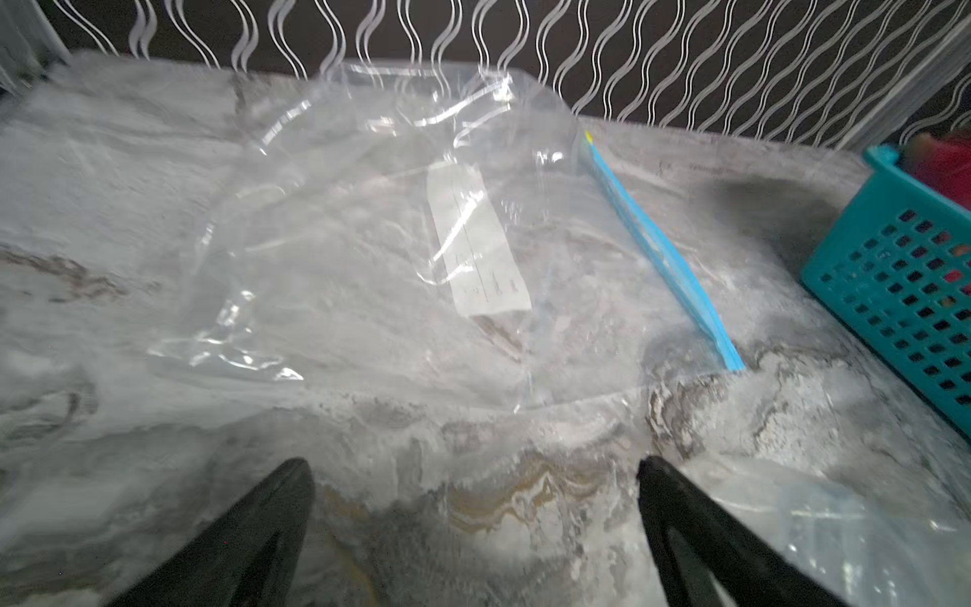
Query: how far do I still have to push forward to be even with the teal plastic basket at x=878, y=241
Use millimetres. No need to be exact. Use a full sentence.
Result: The forward offset of the teal plastic basket from the gripper's fingertips along the tool axis is 182 millimeters.
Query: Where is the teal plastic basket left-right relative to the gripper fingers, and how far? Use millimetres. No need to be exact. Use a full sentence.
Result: With respect to the gripper tips, the lateral displacement of the teal plastic basket is 304 millimeters right.
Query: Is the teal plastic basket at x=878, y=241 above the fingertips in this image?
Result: Yes.
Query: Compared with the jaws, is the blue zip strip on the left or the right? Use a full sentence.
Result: Compared with the jaws, the blue zip strip is off to the right.
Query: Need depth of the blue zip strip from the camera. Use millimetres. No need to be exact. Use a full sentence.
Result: The blue zip strip is at a depth of 280 millimeters.
